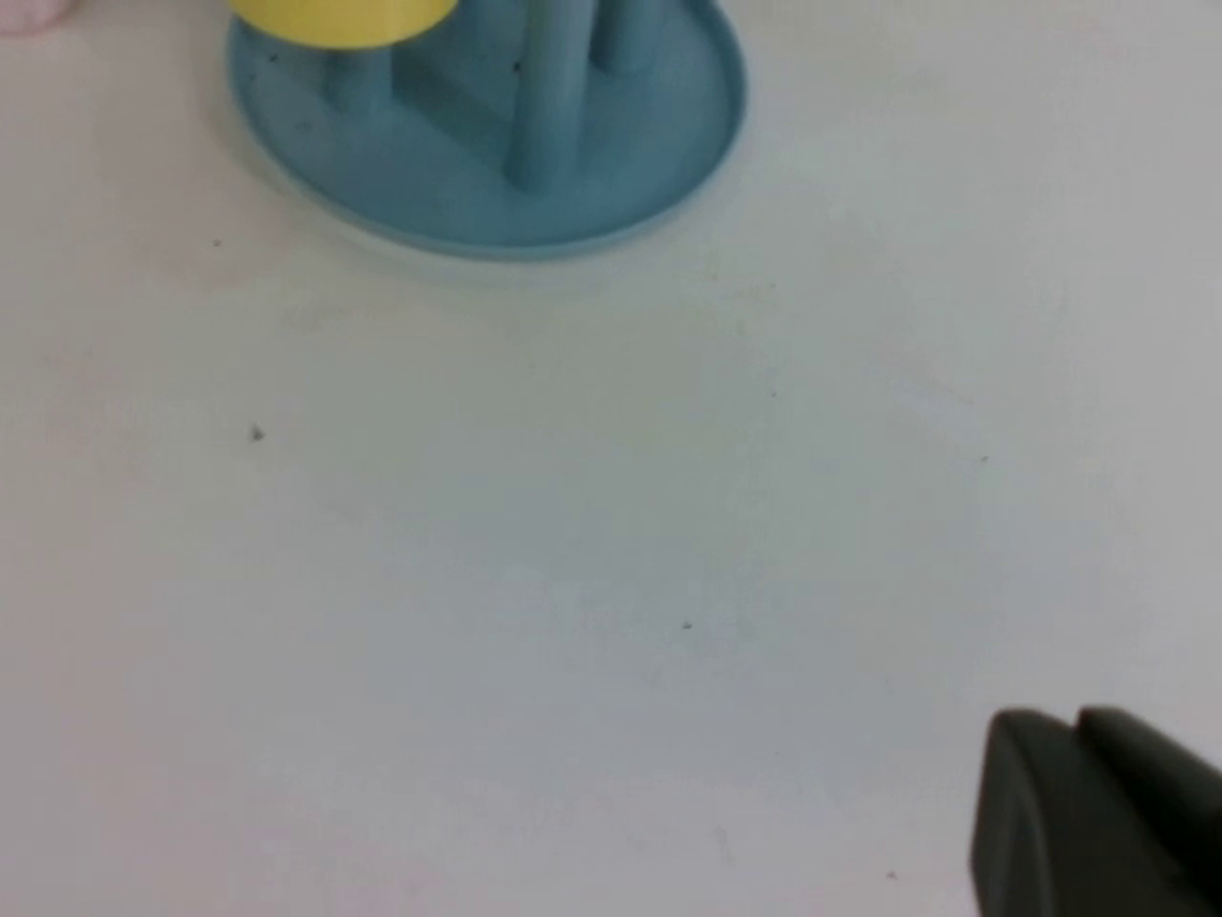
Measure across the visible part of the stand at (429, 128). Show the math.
Actual span ≈ 17.2 cm
Opposite edges: (251, 128), (737, 128)
Span in pixels = 737 − 251 = 486 px
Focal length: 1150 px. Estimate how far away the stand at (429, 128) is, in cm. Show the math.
Depth = focal length × actual span / span in pixels = 1150 × 17.2 / 486 = 40.7 cm
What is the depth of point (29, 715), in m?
0.29
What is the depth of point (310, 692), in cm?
30.4
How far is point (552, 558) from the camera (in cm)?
33.5
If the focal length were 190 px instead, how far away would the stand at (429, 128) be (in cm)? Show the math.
Depth = focal length × actual span / span in pixels = 190 × 17.2 / 486 = 6.7 cm
